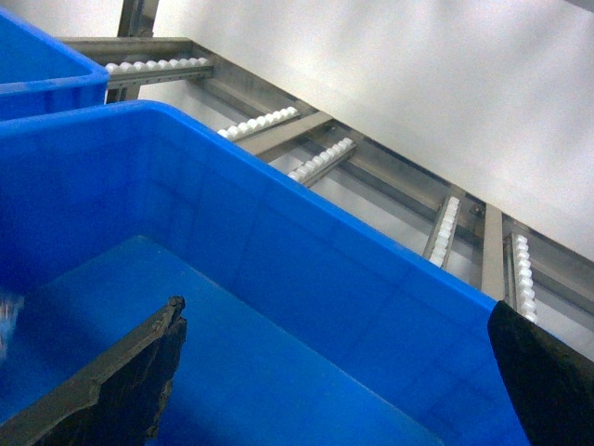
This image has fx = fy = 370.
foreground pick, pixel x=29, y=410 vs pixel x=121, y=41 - pixel x=29, y=410
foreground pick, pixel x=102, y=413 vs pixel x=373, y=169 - pixel x=102, y=413
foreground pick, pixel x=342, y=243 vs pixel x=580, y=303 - pixel x=342, y=243
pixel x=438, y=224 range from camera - 76 cm
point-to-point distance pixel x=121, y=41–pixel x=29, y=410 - 97 cm
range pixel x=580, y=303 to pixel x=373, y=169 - 55 cm
